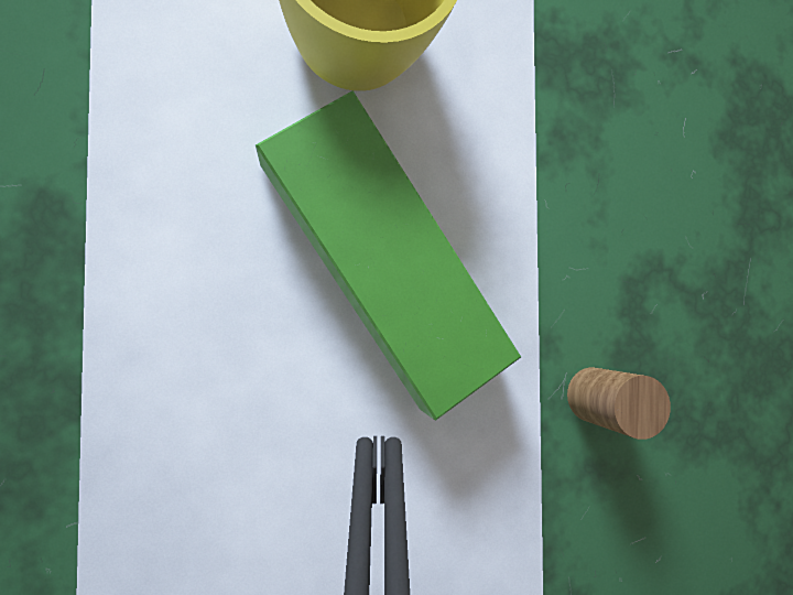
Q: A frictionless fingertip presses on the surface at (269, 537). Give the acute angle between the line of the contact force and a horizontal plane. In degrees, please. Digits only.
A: 90
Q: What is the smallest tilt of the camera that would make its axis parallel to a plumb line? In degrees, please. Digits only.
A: 12
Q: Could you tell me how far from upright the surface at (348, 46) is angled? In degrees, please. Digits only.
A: 2
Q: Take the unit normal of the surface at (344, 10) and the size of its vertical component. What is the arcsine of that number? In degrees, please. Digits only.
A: 90
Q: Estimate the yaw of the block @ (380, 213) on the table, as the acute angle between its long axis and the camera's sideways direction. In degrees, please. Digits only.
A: 56
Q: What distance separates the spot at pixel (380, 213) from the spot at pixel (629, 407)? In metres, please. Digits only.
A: 0.155
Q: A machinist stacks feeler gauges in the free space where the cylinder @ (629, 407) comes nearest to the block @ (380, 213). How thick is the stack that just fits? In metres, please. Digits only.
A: 0.049
